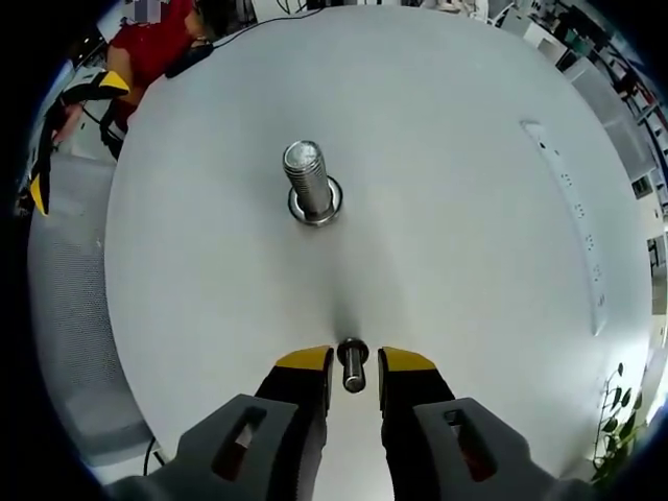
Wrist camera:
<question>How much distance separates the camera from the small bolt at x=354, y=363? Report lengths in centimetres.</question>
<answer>approx. 11.1 centimetres</answer>
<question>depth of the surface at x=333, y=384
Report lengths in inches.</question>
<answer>approx. 5.3 inches</answer>
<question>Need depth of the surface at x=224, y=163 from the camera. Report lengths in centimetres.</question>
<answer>approx. 16.8 centimetres</answer>
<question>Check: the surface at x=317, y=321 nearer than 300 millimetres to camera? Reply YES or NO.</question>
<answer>YES</answer>
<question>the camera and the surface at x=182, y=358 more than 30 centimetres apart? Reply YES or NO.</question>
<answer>NO</answer>
